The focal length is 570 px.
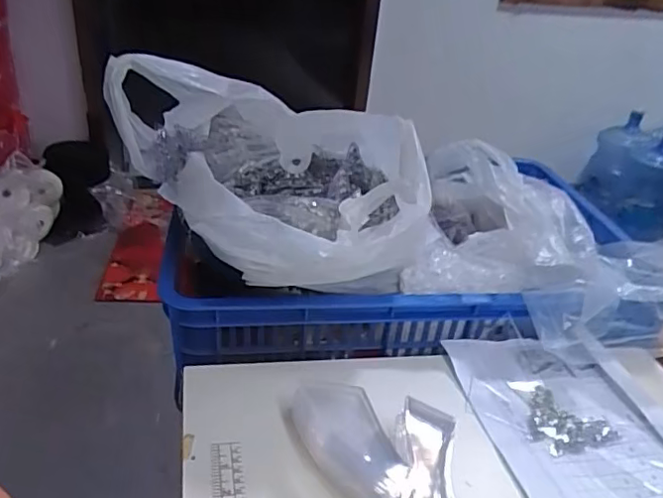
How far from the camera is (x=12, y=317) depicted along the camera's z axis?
1666 mm

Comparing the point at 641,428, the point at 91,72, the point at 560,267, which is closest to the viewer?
the point at 641,428

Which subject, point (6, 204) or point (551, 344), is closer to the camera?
point (551, 344)

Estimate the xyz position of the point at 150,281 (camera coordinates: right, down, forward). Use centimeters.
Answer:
(-61.8, 11.0, 190.5)

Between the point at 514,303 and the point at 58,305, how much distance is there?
5.246 ft

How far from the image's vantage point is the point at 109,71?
0.619 metres

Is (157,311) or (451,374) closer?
(451,374)

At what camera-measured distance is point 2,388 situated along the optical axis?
153.6 cm

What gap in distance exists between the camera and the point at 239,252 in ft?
1.765

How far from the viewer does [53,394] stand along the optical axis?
4.940 feet

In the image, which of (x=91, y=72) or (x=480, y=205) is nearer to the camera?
(x=480, y=205)

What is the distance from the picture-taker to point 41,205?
76.16 inches

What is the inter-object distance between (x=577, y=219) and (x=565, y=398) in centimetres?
26.8

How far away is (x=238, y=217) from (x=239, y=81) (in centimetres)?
27.2

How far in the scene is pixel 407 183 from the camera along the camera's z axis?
54.6 centimetres

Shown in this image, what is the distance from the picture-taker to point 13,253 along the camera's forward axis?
1.784 m

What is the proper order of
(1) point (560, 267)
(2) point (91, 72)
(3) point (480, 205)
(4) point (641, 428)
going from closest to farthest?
(4) point (641, 428) < (1) point (560, 267) < (3) point (480, 205) < (2) point (91, 72)

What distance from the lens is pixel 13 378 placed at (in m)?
1.553

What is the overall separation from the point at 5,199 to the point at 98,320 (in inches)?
21.56

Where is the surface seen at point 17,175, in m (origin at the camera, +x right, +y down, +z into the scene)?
(-1.068, -0.251, 1.874)

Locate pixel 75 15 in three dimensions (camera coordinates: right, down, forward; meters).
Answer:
(-0.903, -0.825, 1.960)

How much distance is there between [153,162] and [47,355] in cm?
113.9

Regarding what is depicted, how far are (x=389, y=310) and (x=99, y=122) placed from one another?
1.913 meters
